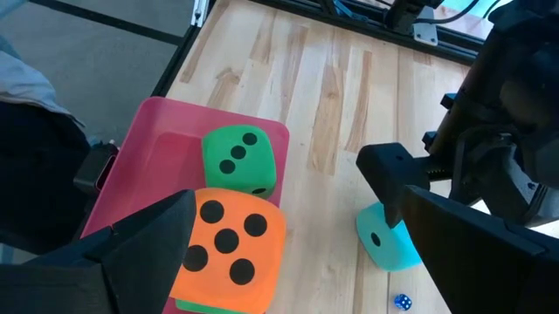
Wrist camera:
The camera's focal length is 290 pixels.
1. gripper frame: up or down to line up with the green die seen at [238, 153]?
Move down.
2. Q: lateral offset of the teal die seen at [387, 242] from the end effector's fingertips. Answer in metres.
About 0.113 m right, I think.
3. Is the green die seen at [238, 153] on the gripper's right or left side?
Left, I think.
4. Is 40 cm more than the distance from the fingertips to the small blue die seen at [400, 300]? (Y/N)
Y.
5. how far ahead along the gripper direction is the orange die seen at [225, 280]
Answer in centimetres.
Close to 4.9 cm.
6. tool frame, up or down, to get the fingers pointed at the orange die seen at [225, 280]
Move down.
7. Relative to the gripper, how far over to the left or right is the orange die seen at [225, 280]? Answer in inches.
1.8 in left.
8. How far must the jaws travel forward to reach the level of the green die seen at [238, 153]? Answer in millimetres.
Approx. 201 mm.
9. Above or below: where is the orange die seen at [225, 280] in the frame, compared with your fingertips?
In the frame, the orange die seen at [225, 280] is below the fingertips.
